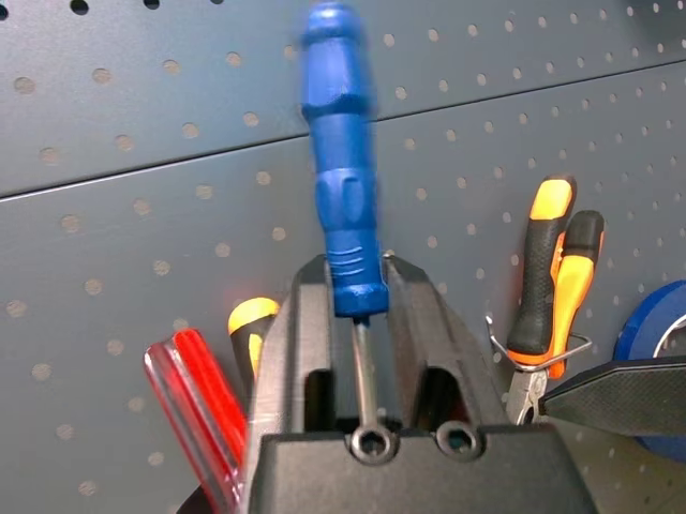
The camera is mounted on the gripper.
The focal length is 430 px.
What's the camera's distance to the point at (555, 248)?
It's about 220 millimeters away.
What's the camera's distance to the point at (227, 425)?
It's about 145 millimeters away.
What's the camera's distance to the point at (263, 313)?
It's about 170 millimeters away.
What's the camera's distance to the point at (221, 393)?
It's about 149 millimeters away.
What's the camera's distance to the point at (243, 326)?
It's about 168 millimeters away.
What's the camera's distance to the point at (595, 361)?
It's about 256 millimeters away.
